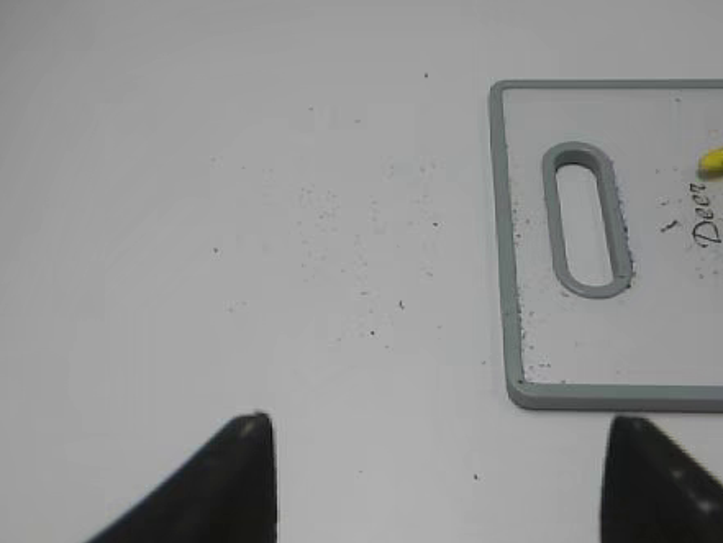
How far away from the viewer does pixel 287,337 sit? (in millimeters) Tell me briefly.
About 403mm from the camera.
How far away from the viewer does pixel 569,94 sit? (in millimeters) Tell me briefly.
About 492mm from the camera.
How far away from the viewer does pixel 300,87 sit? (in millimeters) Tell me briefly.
About 518mm from the camera.
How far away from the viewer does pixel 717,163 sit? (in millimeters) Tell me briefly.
About 432mm from the camera.
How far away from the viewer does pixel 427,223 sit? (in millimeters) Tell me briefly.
About 441mm from the camera.
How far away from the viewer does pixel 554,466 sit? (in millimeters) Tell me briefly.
About 351mm from the camera.
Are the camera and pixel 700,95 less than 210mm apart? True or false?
False.
